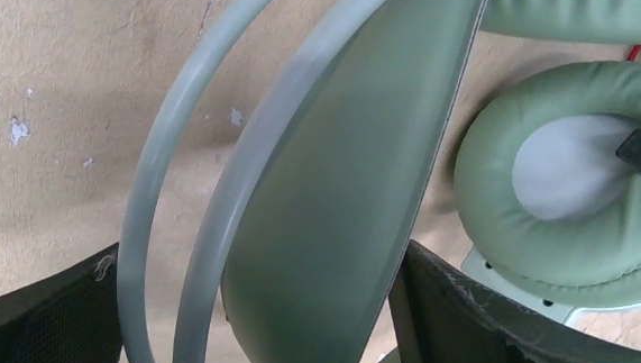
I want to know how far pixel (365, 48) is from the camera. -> 109 mm.
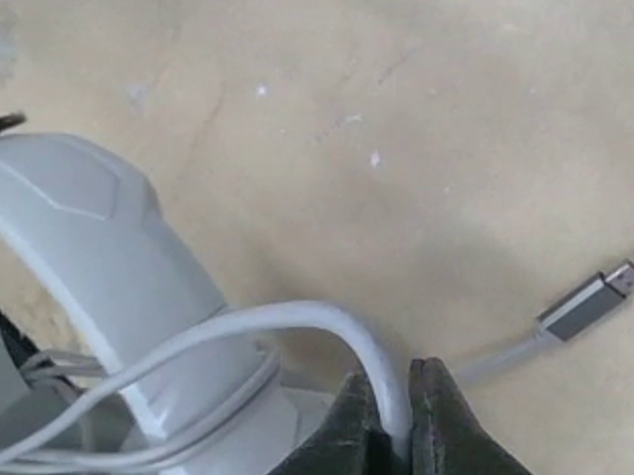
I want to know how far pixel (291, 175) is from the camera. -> 438 mm.
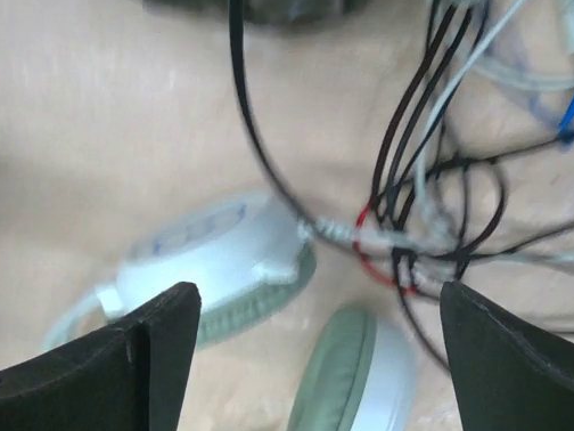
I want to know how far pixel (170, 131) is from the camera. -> 306 mm.
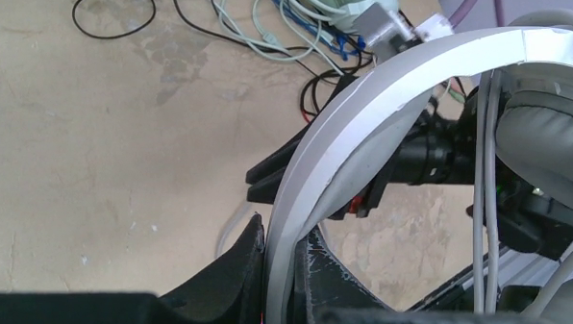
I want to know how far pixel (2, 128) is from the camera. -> 408 mm.
